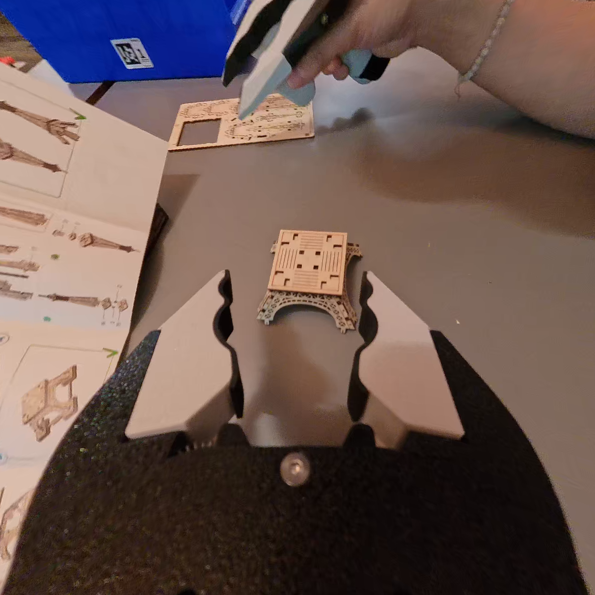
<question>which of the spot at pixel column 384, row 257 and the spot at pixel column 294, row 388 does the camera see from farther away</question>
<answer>The spot at pixel column 384, row 257.</answer>
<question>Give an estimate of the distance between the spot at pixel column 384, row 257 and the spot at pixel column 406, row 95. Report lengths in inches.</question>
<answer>9.1 in.</answer>
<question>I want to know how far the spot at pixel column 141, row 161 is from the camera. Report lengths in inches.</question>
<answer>8.3 in.</answer>
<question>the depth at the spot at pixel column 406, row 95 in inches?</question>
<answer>11.5 in.</answer>
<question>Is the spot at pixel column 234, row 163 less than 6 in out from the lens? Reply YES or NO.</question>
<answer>NO.</answer>
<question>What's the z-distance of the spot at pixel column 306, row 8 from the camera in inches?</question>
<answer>7.4 in.</answer>
